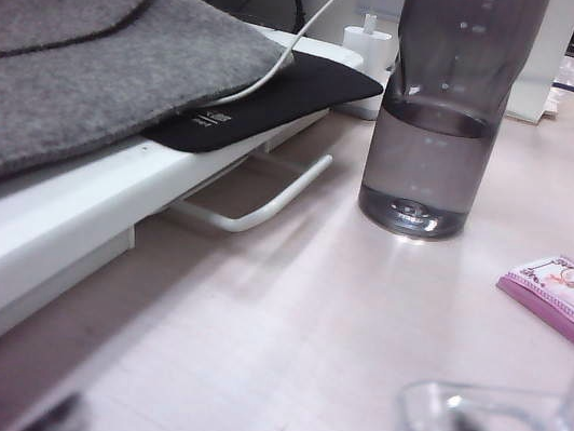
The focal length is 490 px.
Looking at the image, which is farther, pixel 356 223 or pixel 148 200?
pixel 356 223

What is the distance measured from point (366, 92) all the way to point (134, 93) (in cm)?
17.3

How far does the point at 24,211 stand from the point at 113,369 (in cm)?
6.7

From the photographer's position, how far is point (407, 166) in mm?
280

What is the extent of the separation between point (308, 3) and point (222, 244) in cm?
42.3

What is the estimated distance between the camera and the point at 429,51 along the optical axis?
0.815 feet

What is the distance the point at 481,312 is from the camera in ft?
0.792

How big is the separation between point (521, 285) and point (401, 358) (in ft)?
0.290

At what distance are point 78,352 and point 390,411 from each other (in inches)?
4.73

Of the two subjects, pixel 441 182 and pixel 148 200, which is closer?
pixel 148 200

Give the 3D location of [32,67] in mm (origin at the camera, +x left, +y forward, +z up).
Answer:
(121, 241, 71)

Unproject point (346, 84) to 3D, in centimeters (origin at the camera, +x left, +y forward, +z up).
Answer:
(-4.2, 34.0, 9.1)

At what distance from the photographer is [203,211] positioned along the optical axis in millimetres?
248

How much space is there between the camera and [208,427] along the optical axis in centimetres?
17.0

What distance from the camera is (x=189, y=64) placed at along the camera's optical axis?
0.888 ft

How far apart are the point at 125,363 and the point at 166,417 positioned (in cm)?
3.0

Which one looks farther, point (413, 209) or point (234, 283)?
point (413, 209)

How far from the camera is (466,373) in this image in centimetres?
20.5

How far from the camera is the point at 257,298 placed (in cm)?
22.9

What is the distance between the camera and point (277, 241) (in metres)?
0.273

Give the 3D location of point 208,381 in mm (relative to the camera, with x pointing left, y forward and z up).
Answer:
(29, 186, -62)

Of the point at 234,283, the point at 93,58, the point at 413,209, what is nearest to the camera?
the point at 234,283

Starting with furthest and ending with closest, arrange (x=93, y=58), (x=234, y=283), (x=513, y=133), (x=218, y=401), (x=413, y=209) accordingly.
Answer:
(x=513, y=133), (x=413, y=209), (x=93, y=58), (x=234, y=283), (x=218, y=401)
